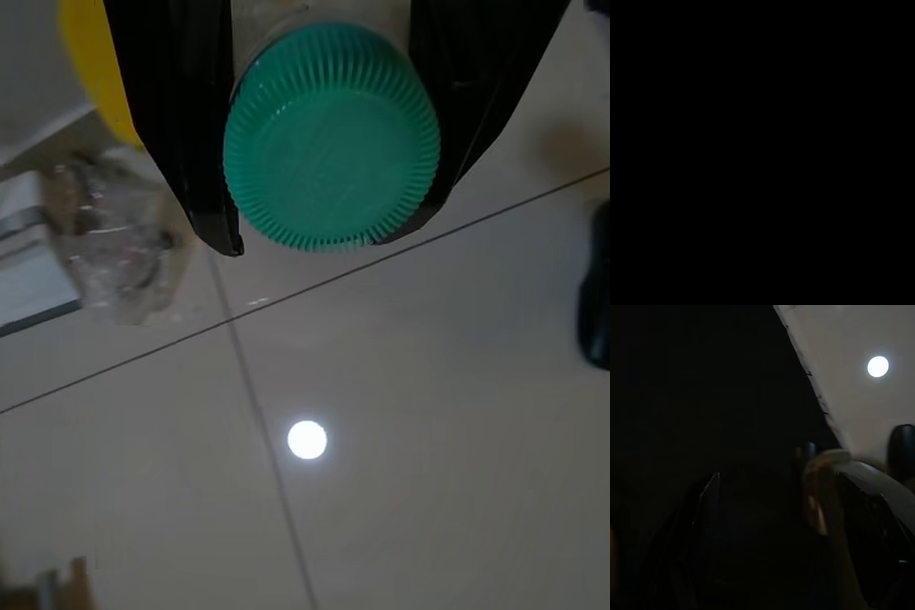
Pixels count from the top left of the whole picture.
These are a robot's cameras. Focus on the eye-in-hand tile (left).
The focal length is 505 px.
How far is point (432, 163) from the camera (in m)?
0.070
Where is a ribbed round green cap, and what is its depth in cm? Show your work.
Location: (333, 139)
Edges: (225, 135), (440, 135)
Apparent size = 440 - 225 = 215 px
True size ~ 2.9 cm
Depth = focal length * true size / apparent size = 505 * 2.9 / 215 = 6.8 cm
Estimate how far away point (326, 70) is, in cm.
6.1
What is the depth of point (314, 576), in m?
0.605
